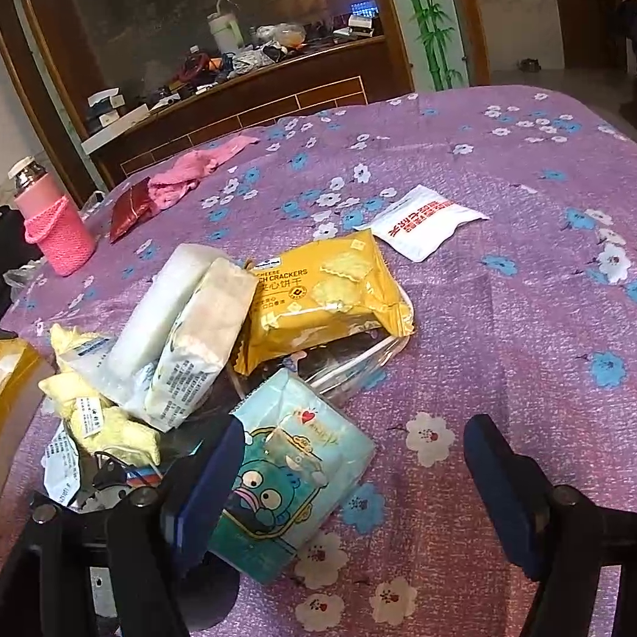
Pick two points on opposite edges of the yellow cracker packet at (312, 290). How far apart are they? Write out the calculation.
True size ~ 5.0 cm
Opposite edges: (302, 245), (324, 344)
Apparent size = sqrt((324 - 302)**2 + (344 - 245)**2) = 101 px
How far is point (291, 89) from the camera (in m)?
0.964
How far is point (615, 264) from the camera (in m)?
0.190
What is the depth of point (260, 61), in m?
0.908
